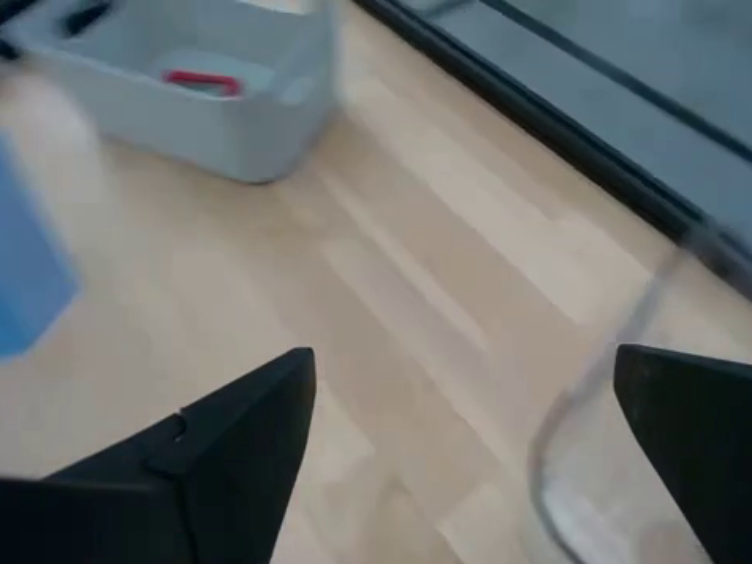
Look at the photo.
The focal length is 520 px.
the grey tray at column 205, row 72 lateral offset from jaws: left 20.2 centimeters
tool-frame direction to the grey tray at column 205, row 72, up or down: up
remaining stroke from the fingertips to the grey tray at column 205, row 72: 38.6 centimeters
